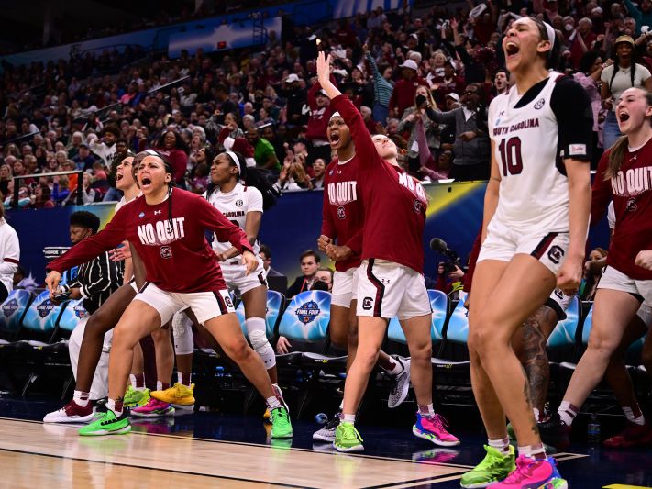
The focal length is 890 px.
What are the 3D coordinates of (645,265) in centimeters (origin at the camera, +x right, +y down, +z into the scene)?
(159, 10, 439)

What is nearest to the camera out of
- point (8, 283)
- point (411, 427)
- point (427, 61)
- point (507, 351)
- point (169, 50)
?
point (507, 351)

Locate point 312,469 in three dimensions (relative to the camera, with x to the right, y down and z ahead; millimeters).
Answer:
(-70, 1143, 4509)

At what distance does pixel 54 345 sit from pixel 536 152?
19.1 feet

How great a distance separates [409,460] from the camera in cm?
495

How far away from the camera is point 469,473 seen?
3980 millimetres

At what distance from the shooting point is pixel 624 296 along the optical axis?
16.6ft

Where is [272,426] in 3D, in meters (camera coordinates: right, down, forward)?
(-0.35, 1.19, 5.81)

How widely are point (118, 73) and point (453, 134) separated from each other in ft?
57.3

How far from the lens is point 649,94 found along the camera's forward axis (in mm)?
5124

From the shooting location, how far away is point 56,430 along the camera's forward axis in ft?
19.6

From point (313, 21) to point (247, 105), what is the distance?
7.93 m

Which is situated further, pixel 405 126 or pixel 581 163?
pixel 405 126

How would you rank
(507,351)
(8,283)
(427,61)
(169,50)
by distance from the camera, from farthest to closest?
(169,50), (427,61), (8,283), (507,351)

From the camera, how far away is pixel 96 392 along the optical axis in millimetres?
7361

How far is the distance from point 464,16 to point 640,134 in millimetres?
10130

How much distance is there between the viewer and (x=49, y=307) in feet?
30.2

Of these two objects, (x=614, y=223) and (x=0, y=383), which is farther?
(x=0, y=383)

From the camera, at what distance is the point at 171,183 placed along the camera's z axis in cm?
619

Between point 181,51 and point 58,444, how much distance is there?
2003 cm

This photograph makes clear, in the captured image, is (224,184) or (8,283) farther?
(8,283)

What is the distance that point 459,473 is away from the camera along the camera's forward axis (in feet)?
14.7

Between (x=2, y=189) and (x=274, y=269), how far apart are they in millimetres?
7443
